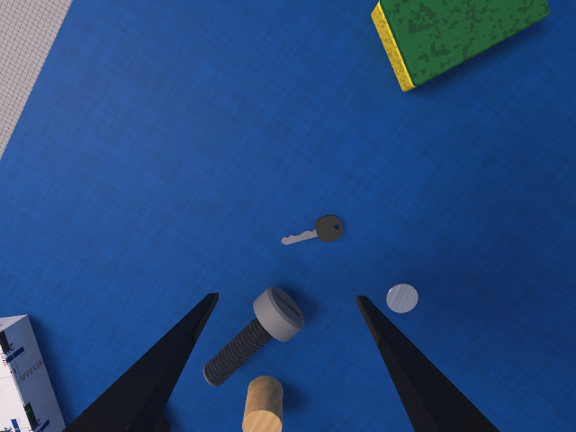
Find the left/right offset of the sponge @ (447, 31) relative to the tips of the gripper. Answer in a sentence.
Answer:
With respect to the gripper tips, the lateral displacement of the sponge @ (447, 31) is 95 millimeters right.
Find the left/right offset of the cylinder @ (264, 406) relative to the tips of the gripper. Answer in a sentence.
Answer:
With respect to the gripper tips, the lateral displacement of the cylinder @ (264, 406) is 18 millimeters left.
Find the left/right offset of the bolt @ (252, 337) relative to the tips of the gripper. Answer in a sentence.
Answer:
With respect to the gripper tips, the lateral displacement of the bolt @ (252, 337) is 26 millimeters left.
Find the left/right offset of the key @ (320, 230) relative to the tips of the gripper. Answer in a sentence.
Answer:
With respect to the gripper tips, the lateral displacement of the key @ (320, 230) is 25 millimeters right.
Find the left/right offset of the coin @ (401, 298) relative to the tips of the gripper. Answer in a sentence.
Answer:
With respect to the gripper tips, the lateral displacement of the coin @ (401, 298) is 91 millimeters right.
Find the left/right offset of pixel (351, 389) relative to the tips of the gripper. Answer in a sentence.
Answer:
With respect to the gripper tips, the lateral displacement of pixel (351, 389) is 55 millimeters right.
